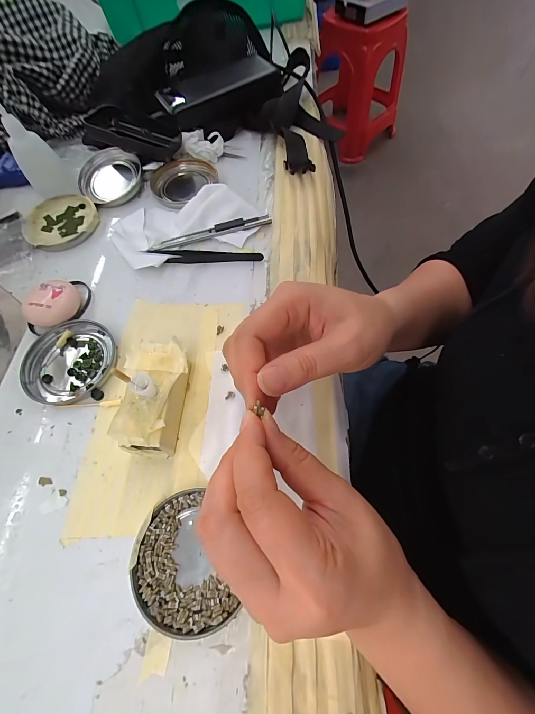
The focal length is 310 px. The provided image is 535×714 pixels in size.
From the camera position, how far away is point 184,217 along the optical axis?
34.1 centimetres

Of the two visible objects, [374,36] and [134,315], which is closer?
[134,315]

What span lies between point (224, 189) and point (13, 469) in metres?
0.32

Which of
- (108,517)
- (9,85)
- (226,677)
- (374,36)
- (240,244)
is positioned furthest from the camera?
(374,36)

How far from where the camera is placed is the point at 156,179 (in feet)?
1.23

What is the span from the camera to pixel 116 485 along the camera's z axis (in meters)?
0.23

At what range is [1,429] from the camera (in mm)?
253

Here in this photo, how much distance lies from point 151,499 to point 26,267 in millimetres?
279

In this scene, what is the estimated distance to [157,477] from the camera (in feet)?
0.76

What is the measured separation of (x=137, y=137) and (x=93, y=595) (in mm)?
476

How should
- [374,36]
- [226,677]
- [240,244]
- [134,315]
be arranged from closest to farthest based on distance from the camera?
[226,677] → [134,315] → [240,244] → [374,36]

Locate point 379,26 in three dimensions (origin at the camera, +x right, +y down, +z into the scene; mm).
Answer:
(458, -1352, 1265)

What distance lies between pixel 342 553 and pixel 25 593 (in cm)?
21.9

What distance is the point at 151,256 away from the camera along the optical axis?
1.040 ft

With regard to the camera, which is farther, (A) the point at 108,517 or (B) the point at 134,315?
(B) the point at 134,315

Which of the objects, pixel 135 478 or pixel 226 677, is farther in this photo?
pixel 135 478

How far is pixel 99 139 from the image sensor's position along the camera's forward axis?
37.0 cm

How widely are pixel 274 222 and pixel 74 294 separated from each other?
0.21m

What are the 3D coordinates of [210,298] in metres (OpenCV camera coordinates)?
(-0.055, -0.057, 0.299)

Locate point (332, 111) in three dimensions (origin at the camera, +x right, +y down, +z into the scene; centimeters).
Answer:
(38.8, -145.5, 183.4)

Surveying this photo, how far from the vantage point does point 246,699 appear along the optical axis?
0.575ft

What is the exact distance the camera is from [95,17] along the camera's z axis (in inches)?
22.20

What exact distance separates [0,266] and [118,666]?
36.6 centimetres
